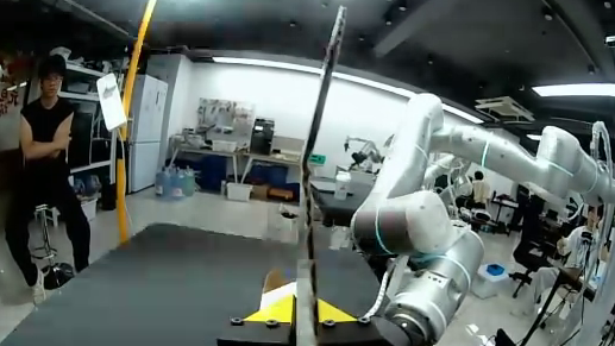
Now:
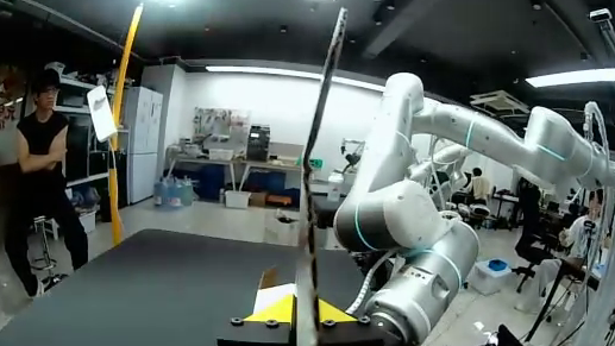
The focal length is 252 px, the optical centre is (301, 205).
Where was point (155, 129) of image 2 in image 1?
[159, 117]
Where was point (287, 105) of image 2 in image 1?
[292, 99]
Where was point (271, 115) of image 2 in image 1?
[276, 109]
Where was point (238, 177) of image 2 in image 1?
[240, 170]
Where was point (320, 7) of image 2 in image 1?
[332, 4]
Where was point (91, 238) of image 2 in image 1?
[92, 227]
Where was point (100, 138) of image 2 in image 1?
[109, 127]
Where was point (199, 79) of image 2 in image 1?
[205, 69]
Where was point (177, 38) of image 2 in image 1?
[186, 28]
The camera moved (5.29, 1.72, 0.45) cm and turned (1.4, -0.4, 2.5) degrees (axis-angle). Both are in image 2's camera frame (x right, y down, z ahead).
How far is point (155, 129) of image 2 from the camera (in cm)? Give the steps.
Same point in image 1: (159, 117)
Lens distortion: too large to triangulate
Depth ≈ 372.6 cm
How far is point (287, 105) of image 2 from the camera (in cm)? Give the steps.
Same point in image 1: (292, 99)
Lens distortion: too large to triangulate
Depth ≈ 463.3 cm
